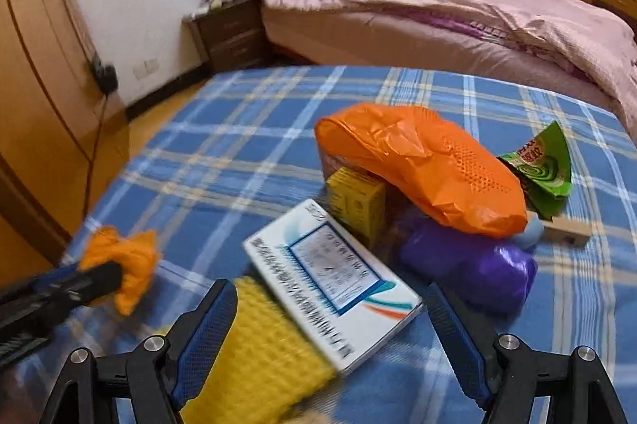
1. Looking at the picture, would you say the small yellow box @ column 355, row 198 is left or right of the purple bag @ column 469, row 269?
Left
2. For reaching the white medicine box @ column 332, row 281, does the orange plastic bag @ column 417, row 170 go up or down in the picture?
Down
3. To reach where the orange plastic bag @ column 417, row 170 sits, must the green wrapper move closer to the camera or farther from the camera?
Closer
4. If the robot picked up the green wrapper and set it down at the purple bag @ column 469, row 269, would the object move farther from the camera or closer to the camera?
Closer
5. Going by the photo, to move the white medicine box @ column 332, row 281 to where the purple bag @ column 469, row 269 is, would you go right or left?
Right
